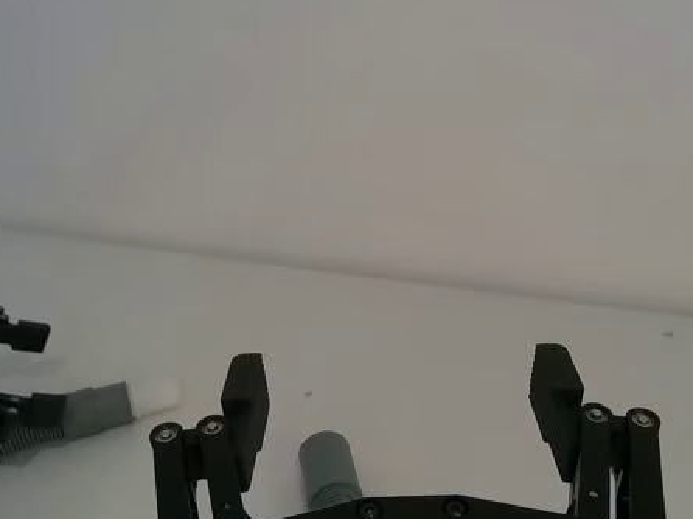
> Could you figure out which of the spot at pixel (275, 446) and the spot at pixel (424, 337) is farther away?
The spot at pixel (424, 337)
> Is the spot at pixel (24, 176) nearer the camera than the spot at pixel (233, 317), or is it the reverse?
The spot at pixel (233, 317)
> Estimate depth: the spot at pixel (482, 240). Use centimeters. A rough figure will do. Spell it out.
Forty-six centimetres
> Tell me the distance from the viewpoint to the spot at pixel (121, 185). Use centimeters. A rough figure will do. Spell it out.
Fifty-one centimetres
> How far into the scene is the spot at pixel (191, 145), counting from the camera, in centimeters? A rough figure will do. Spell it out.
Forty-eight centimetres
